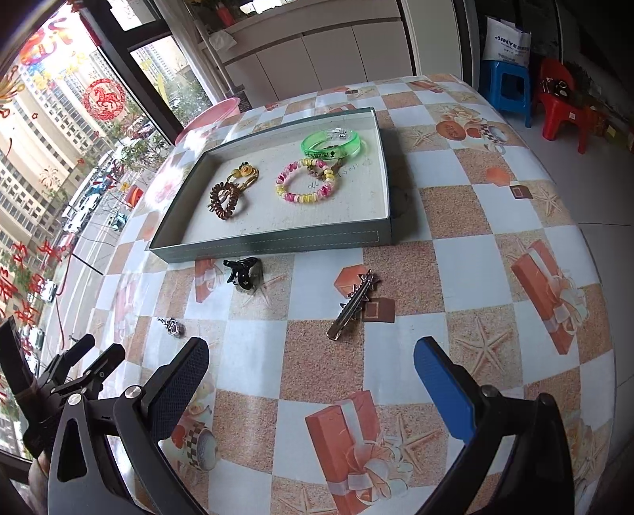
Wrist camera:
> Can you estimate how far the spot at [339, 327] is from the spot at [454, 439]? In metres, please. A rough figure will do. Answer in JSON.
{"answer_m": 0.12}
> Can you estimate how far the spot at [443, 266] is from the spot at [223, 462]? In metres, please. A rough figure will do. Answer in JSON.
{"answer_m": 0.25}
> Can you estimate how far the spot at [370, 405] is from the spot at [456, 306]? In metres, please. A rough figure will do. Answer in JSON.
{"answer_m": 0.10}
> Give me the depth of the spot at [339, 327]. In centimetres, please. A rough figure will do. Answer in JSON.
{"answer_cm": 17}
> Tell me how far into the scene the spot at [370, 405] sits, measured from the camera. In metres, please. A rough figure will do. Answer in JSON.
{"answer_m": 0.15}
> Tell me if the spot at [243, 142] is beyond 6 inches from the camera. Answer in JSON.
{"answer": true}
